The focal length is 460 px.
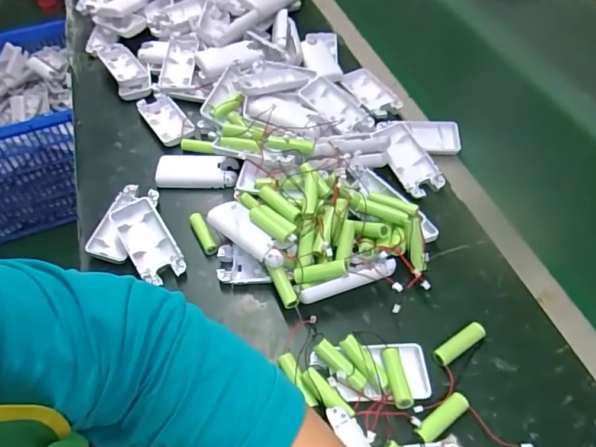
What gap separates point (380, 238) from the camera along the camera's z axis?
0.436 metres

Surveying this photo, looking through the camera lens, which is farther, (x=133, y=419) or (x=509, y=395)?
(x=509, y=395)

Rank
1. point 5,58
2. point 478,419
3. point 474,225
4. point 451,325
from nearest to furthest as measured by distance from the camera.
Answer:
point 478,419, point 451,325, point 474,225, point 5,58

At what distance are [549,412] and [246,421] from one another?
0.259m

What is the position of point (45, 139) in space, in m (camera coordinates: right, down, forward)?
(-0.679, -0.226, 1.183)

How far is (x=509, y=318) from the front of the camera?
432mm

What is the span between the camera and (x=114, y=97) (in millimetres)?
629

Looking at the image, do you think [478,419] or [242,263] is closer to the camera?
[478,419]

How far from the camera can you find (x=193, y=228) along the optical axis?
0.484 meters

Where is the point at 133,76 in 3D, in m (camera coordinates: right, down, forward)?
(-0.232, -0.207, 0.628)

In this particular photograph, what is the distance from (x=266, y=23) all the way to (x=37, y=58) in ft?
3.502

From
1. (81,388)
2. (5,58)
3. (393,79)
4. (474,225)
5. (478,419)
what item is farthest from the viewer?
(5,58)

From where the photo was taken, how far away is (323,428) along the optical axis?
0.983ft

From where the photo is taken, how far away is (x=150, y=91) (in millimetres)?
618

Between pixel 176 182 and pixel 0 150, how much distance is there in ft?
2.998

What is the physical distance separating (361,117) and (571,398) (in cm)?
35.0

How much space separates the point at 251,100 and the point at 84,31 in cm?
38.2

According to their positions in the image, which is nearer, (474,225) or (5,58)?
(474,225)

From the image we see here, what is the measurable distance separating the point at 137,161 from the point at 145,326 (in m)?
0.328

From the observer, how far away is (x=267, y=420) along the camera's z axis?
0.277 meters

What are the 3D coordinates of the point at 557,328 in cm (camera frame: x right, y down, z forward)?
(23.1, 9.4, 42.6)

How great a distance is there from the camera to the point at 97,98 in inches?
25.03

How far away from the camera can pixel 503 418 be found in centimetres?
38.1
